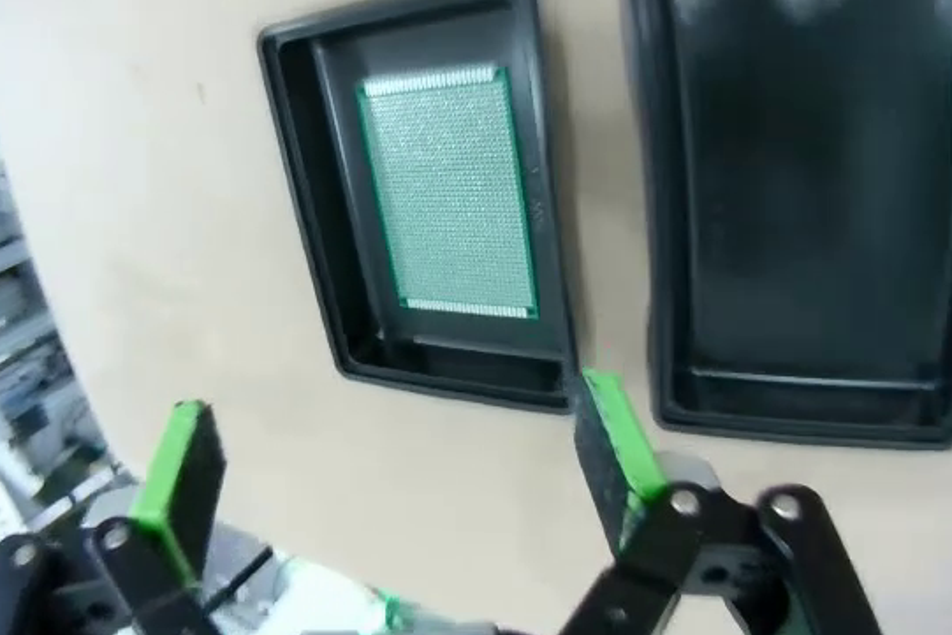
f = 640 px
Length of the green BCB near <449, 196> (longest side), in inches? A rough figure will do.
5
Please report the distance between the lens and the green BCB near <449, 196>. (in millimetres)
300
